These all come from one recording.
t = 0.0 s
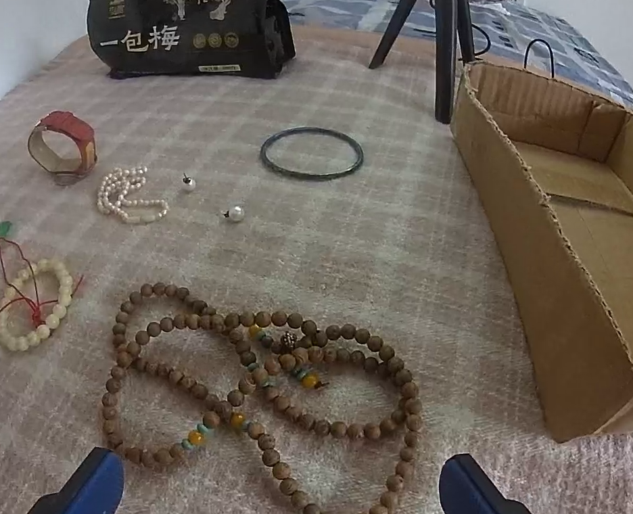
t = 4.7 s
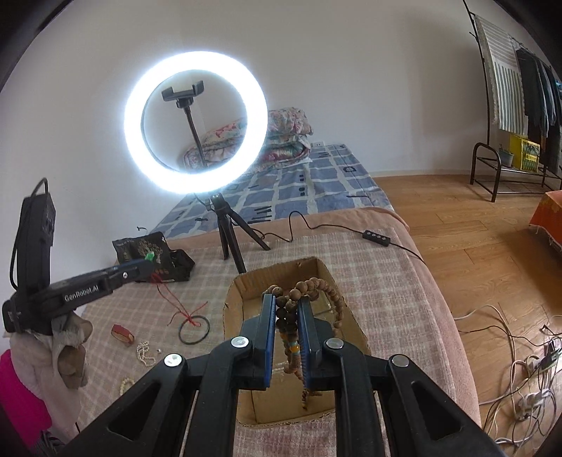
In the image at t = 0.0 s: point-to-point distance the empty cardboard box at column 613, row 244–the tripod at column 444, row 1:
24.6 cm
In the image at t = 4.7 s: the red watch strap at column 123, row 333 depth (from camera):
34.0 cm
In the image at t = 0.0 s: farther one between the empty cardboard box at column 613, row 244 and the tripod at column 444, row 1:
the tripod
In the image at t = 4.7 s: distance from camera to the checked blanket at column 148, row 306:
45.3 cm
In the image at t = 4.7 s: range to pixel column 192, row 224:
79.8 cm
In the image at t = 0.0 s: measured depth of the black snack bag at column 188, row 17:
37.8 cm
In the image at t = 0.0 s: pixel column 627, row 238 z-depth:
23.7 cm
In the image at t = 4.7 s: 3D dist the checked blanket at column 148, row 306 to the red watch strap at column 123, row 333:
11.8 cm
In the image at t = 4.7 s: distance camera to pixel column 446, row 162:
137.9 cm
